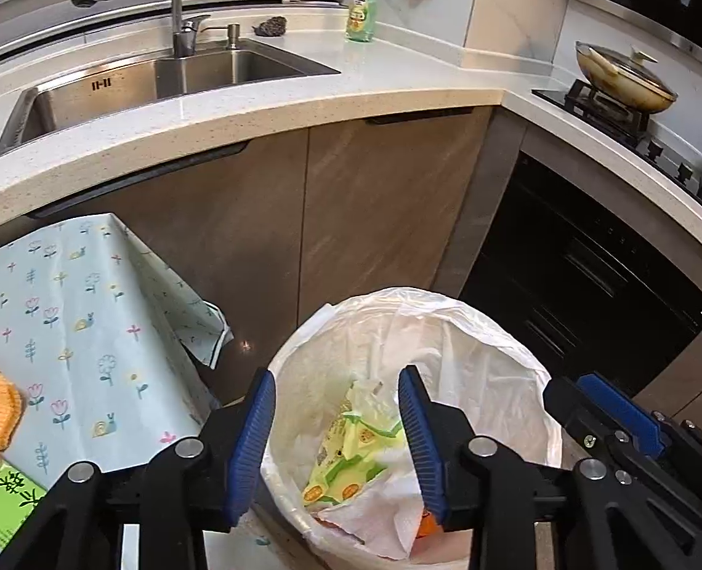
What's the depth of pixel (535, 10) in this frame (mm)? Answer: 808 millimeters.
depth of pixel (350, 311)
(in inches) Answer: 13.3 inches.
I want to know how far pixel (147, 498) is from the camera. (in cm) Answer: 5.9 centimeters.
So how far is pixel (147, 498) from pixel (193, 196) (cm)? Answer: 46.7 centimeters.
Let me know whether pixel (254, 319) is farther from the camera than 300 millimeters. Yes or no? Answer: Yes.
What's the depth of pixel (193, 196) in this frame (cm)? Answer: 46.4 centimeters.
